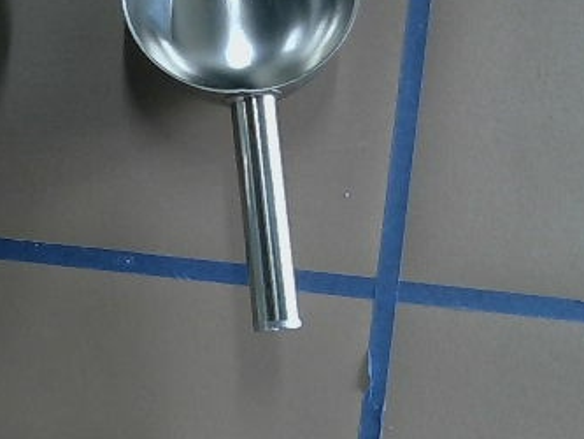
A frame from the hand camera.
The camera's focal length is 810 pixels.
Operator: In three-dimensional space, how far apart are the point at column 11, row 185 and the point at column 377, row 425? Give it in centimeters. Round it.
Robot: Straight line: 20cm.
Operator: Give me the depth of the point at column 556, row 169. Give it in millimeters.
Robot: Looks like 387mm.
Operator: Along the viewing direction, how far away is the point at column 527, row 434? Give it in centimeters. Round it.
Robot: Estimated at 38cm.
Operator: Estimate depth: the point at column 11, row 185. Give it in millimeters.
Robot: The camera is 362mm from the point at column 11, row 185.
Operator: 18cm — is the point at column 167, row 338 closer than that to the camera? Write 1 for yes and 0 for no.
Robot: 0
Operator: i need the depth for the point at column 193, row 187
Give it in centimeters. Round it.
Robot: Around 37cm.
